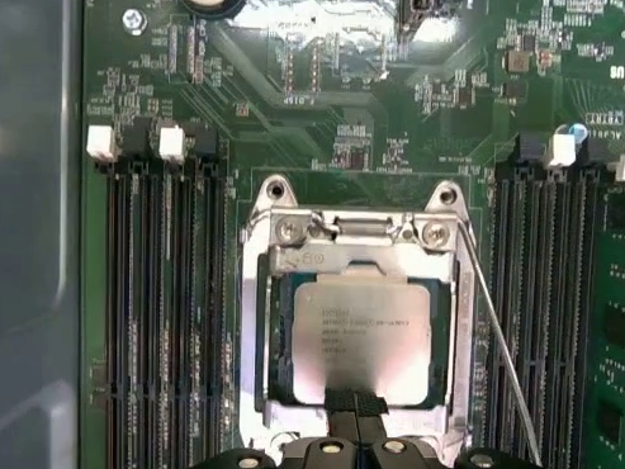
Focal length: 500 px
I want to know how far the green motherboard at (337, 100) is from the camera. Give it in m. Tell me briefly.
0.162 m.
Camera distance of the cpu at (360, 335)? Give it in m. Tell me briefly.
0.160 m or so.
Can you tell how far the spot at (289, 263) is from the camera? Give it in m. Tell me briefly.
Roughly 0.160 m.
